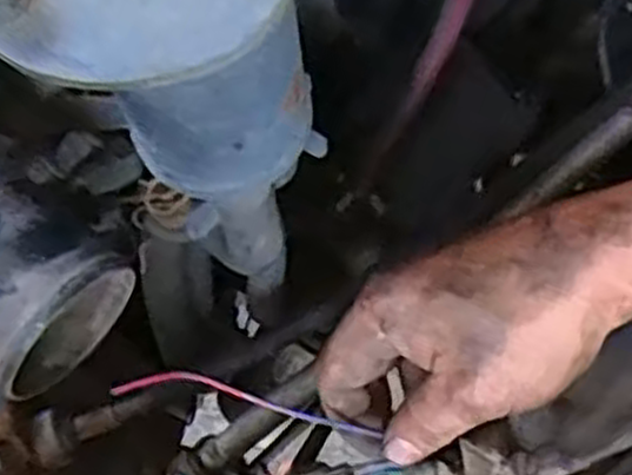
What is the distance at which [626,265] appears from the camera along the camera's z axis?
338 mm

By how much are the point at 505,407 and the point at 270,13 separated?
0.603 feet

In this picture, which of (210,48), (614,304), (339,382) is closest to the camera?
(210,48)

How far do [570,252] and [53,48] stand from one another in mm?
197

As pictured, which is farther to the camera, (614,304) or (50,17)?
(614,304)

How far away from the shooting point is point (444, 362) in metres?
0.365

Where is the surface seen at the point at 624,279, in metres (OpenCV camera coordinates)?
(0.111, 0.015, 0.341)

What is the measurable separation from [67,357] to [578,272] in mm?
200

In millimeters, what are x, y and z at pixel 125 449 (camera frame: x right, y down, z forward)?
(-110, 122, 536)

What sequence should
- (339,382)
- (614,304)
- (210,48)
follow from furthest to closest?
1. (339,382)
2. (614,304)
3. (210,48)

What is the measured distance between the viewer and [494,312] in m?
0.354

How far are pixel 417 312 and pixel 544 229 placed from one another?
0.187ft

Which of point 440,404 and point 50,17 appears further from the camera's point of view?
point 440,404

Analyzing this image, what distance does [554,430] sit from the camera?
38.2 cm

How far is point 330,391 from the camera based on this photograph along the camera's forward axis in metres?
0.393

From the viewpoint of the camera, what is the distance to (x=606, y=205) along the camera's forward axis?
348 millimetres

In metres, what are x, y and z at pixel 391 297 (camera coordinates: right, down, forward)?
(0.030, 0.024, 0.372)

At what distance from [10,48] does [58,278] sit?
0.317 ft

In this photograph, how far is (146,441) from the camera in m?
0.537

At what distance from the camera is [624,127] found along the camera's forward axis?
1.689 feet

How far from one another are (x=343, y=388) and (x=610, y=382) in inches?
4.24

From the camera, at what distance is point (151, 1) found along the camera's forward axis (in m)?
0.251

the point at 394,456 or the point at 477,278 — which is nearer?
the point at 477,278
